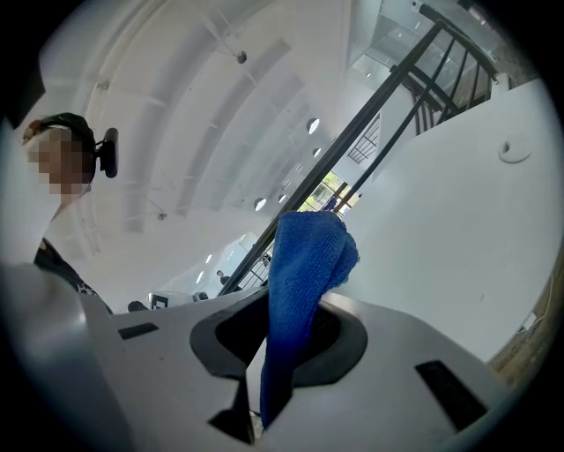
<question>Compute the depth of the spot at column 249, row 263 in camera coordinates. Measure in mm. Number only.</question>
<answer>967</answer>
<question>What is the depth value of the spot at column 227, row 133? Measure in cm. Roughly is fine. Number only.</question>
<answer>315</answer>
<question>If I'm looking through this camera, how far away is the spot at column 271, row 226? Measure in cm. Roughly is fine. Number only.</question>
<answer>85</answer>
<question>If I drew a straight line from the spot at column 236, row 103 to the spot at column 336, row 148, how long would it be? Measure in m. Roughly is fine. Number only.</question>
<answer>3.72</answer>
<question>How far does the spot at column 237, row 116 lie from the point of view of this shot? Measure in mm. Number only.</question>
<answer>2985</answer>
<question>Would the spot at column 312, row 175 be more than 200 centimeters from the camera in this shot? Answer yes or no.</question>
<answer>no</answer>
